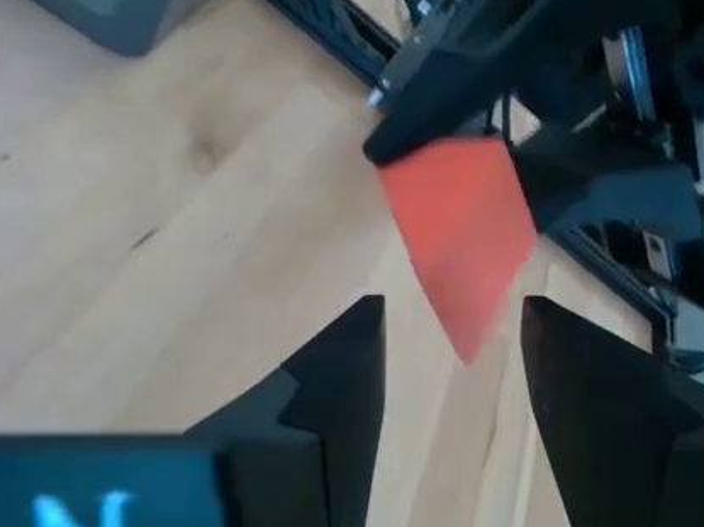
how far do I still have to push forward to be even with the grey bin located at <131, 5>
29.7 centimetres or so.
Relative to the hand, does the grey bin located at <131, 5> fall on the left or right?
Left!
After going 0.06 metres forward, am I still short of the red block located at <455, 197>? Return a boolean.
False
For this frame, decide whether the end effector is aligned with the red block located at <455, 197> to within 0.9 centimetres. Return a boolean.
False
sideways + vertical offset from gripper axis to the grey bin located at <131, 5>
It's 18.6 centimetres left and 7.5 centimetres up.
